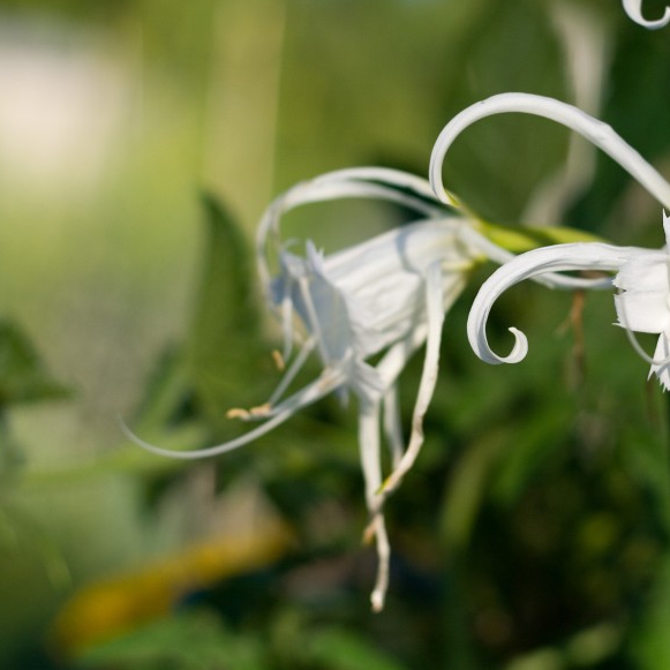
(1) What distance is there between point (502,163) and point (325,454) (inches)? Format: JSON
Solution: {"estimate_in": 4}
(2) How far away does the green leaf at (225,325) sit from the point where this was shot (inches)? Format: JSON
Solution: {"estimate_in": 16}
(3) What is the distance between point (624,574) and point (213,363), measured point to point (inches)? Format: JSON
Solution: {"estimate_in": 8}
